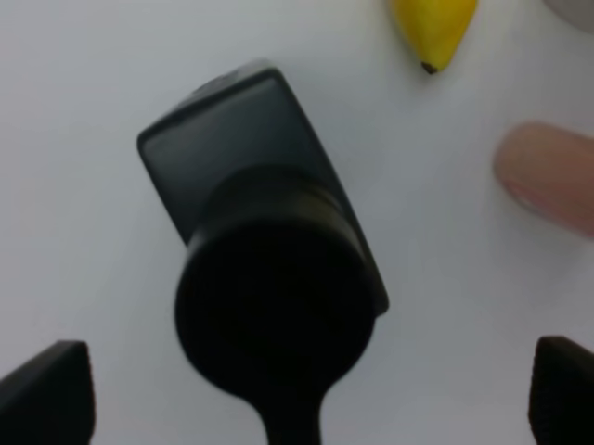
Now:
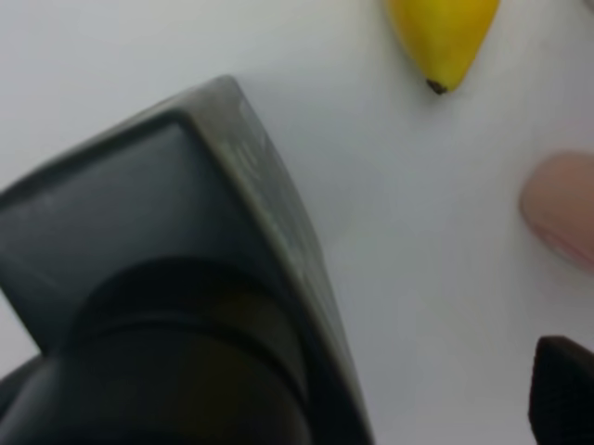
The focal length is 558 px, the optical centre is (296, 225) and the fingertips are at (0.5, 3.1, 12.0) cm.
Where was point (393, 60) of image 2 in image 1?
[394, 47]
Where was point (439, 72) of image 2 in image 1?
[431, 56]
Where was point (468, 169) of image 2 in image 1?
[453, 136]
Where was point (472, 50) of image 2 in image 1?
[457, 38]
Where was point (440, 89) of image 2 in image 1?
[432, 70]
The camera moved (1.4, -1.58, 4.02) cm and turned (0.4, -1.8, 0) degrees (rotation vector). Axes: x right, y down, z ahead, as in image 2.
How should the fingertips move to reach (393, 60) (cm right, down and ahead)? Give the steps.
In image 1: (394, 47)
Lens distortion: small
Corrected for the turn = (394, 47) rotated by (-0.4, 1.8, 0) degrees = (412, 50)
Disparity in x = 412 − 393 = 19 px
Pixels from centre = 412 − 296 = 116 px
Depth = (focal length × move right − pixels from centre × move ahead) / disparity = (558 × 1.4 − 116 × 4.02) / 19 = (781.2 − 466.32) / 19 = 314.88 / 19 = 16.6 cm
Right of the camera = (x − centre x) × depth / focal length = (393 − 296) × 16.6 / 558 = 2.9 cm
Down from the camera = (y − centre y) × depth / focal length = (60 − 225) × 16.6 / 558 = -4.9 cm
Offset = (right, down, depth) − fingertips = (2.9, -4.9, 16.6) − (0.5, 3.1, 12.0) = (2.4, -8.0, 4.6) cm
Between the fingers? no
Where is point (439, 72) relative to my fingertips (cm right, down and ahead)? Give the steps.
In image 1: (431, 56)
Lens distortion: small, but the point shifts too little to triangulate reliably
Depth by eye ≈ 15.0 cm
Right of the camera = (x − centre x) × depth / focal length = (439 − 296) × 15.0 / 558 = 3.8 cm
Down from the camera = (y − centre y) × depth / focal length = (72 − 225) × 15.0 / 558 = -4.1 cm
Offset = (right, down, depth) − fingertips = (3.8, -4.1, 15.0) − (0.5, 3.1, 12.0) = (3.3, -7.2, 3.0) cm
Between the fingers? no
